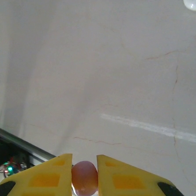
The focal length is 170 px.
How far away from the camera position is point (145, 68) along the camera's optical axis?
0.751 feet

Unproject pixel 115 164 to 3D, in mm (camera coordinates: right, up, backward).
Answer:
(8, -30, -78)

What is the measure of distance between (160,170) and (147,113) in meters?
0.09

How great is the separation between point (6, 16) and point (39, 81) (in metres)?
0.15

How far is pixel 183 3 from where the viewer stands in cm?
19.3

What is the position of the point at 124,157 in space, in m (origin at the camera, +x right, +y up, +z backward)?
(0.041, -0.094, -0.278)

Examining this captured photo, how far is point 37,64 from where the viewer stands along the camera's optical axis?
1.085 feet

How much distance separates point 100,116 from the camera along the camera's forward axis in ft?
0.93

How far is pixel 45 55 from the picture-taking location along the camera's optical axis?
1.028ft

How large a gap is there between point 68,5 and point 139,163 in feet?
0.86

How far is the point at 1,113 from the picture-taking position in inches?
17.70

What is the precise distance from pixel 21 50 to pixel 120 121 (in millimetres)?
245

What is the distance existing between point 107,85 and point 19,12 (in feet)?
0.74

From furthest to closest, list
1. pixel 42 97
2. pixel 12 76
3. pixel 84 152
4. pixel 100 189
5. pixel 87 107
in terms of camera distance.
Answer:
pixel 12 76 > pixel 42 97 > pixel 84 152 > pixel 87 107 > pixel 100 189

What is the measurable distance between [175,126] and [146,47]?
0.352 ft

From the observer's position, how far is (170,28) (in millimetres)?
204

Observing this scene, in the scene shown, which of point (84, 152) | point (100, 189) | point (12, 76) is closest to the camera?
point (100, 189)

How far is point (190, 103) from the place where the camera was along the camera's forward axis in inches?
8.34

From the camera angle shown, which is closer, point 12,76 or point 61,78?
point 61,78

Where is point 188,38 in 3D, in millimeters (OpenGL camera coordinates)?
(99, 65, -198)

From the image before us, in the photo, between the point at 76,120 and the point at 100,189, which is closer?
the point at 100,189

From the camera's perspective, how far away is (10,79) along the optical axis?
15.37 inches

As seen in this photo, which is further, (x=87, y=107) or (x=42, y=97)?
(x=42, y=97)
